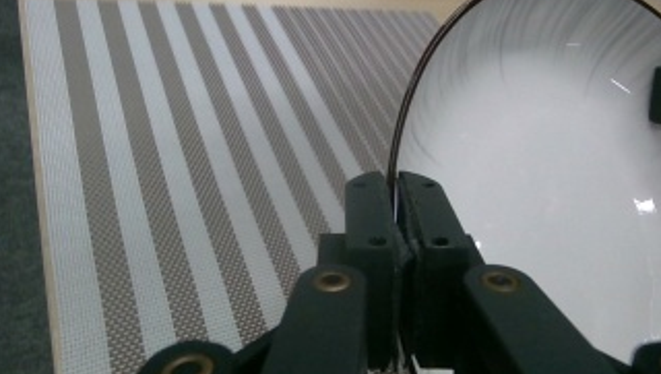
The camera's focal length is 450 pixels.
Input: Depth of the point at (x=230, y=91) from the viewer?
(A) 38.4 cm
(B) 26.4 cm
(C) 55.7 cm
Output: B
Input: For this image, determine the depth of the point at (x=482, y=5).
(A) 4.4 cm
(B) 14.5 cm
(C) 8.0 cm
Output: B
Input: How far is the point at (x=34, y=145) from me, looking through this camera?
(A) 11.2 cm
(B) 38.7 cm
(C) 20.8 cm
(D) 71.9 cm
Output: C
